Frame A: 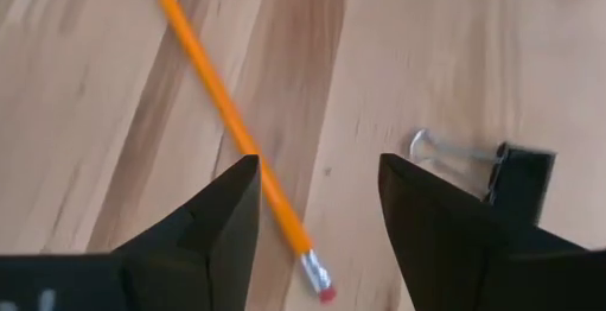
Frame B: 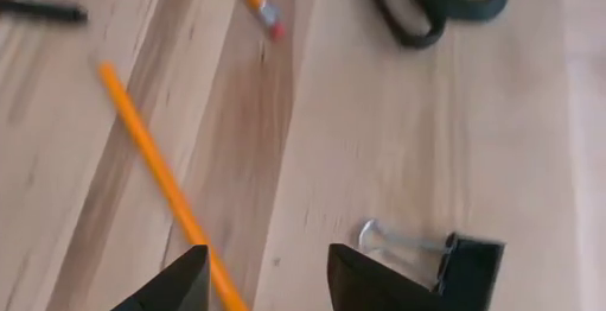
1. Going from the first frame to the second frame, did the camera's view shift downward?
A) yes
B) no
B)
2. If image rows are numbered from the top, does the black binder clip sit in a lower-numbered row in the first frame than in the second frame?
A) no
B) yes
B)
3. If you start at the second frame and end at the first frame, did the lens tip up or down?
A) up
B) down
B)
